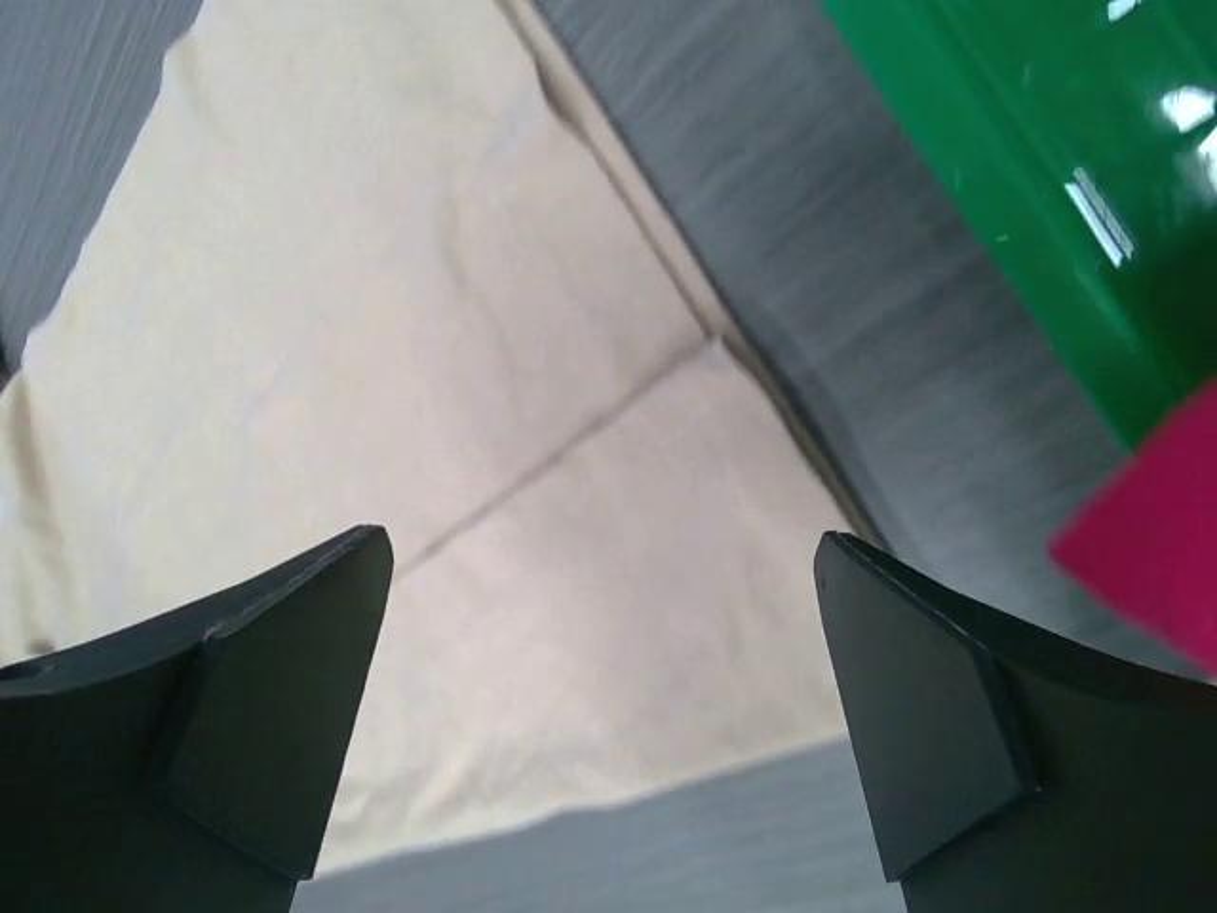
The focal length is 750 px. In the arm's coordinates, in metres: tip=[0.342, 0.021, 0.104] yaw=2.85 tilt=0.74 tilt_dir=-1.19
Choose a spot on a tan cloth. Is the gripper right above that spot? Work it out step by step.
Tan cloth: at (366, 295)
Where the gripper would land: (749, 436)
Offset right in the picture ≈ -0.151 m
Offset up in the picture ≈ 0.033 m
Picture right, in the arm's axes = (cos(yaw), sin(yaw)) = (cos(2.85), sin(2.85)) = (-0.958, 0.287)
Picture up, in the arm's axes = (-sin(yaw), cos(yaw)) = (-0.287, -0.958)
Move = offset right × picture right + offset up × picture up = -0.151 × (-0.958, 0.287) + 0.033 × (-0.287, -0.958) = (0.135, -0.075) m
Goal = tip + move = (0.342, 0.021) + (0.135, -0.075) = (0.477, -0.054) m
Length of the move = √(0.135² + (-0.075)²) = 0.154 m
Lined up (within 0.02 m)? 0.154 ≥ 0.02, so no
